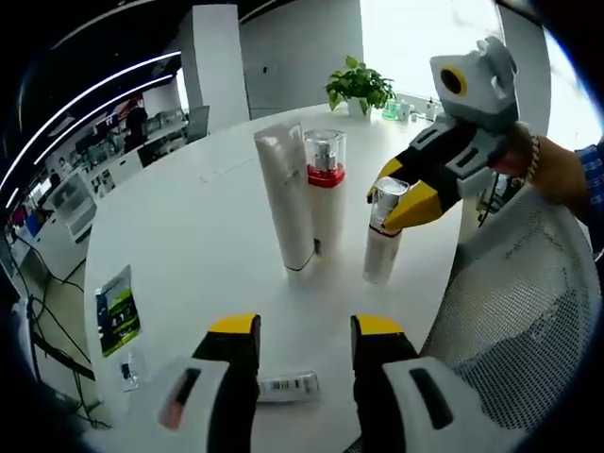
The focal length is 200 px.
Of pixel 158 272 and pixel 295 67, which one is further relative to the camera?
pixel 295 67

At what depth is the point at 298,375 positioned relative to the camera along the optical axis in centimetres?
14.1

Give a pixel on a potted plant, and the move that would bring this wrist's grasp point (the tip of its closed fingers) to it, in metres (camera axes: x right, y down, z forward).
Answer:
[359, 85], offset (0.282, -0.787, 0.694)

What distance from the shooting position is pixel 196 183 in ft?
1.611

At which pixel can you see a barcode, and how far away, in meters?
(286, 385), 0.133 meters

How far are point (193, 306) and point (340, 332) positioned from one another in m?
0.190

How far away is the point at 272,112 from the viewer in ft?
10.550

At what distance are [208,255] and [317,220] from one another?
0.192 m

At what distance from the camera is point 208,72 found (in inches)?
73.74

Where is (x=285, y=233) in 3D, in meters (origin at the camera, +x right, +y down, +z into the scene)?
(-0.019, 0.006, 0.188)

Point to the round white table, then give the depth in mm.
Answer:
(189, 226), 347 mm

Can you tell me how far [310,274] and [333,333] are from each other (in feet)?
0.285

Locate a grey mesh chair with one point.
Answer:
(528, 311)

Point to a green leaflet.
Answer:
(118, 307)

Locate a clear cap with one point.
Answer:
(388, 196)

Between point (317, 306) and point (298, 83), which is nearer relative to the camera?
point (317, 306)

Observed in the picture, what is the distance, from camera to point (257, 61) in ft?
8.705

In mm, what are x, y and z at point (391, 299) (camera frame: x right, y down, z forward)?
(106, 89, 218)

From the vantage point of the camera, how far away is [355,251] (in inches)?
11.05

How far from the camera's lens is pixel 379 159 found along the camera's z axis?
520 mm

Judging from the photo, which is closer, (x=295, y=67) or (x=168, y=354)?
(x=168, y=354)

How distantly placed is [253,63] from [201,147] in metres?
3.365

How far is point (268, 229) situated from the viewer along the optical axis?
0.327 metres
